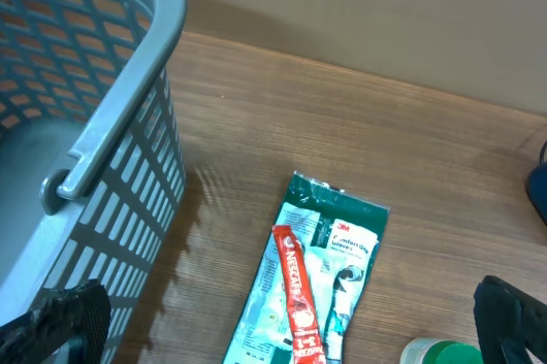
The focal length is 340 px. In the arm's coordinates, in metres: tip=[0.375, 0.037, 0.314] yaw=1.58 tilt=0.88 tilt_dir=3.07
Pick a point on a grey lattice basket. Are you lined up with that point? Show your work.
Grey lattice basket: at (77, 167)
Going straight down, the gripper lands at: (272, 319)
Offset right in the picture: about -0.096 m
Offset up in the picture: about 0.057 m
Picture right, in the arm's axes = (cos(yaw), sin(yaw)) = (cos(1.58), sin(1.58)) = (-0.009, 1.000)
Picture up, in the arm's axes = (-sin(yaw), cos(yaw)) = (-1.000, -0.009)
Move = offset right * picture right + offset up * picture up = -0.096 * (-0.009, 1.000) + 0.057 * (-1.000, -0.009) = (-0.056, -0.097) m
Target = tip + move = (0.375, 0.037) + (-0.056, -0.097) = (0.319, -0.060) m
Length of the move = sqrt((-0.056)^2 + (-0.097)^2) = 0.112 m
Lined up (within 0.02 m)? 0.112 >= 0.02, so no
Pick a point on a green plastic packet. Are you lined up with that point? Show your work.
Green plastic packet: at (336, 223)
Going straight down, the gripper lands at: (272, 319)
Offset right in the picture: about 0.078 m
Offset up in the picture: about 0.117 m
Picture right, in the arm's axes = (cos(yaw), sin(yaw)) = (cos(1.58), sin(1.58)) = (-0.009, 1.000)
Picture up, in the arm's axes = (-sin(yaw), cos(yaw)) = (-1.000, -0.009)
Move = offset right * picture right + offset up * picture up = 0.078 * (-0.009, 1.000) + 0.117 * (-1.000, -0.009) = (-0.118, 0.077) m
Target = tip + move = (0.375, 0.037) + (-0.118, 0.077) = (0.257, 0.114) m
Length of the move = sqrt((-0.118)^2 + 0.077^2) = 0.141 m
Lined up (within 0.02 m)? 0.141 >= 0.02, so no
